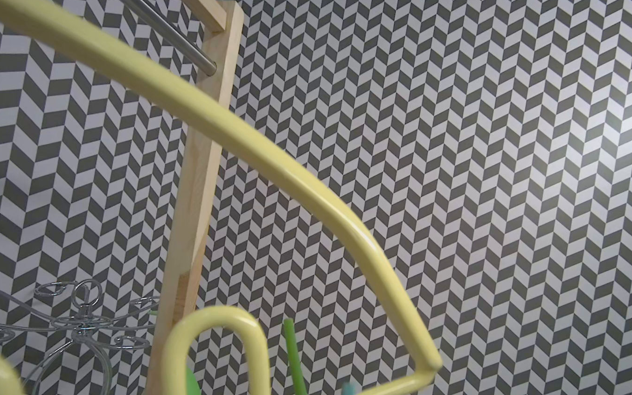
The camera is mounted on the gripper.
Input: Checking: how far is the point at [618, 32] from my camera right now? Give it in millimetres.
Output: From the viewpoint of this photo, the point at [618, 32] is 544 mm away.
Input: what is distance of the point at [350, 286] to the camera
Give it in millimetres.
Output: The point at [350, 286] has a depth from the camera of 560 mm.
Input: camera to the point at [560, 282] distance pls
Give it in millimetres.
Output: The z-distance from the camera to the point at [560, 282] is 484 mm.
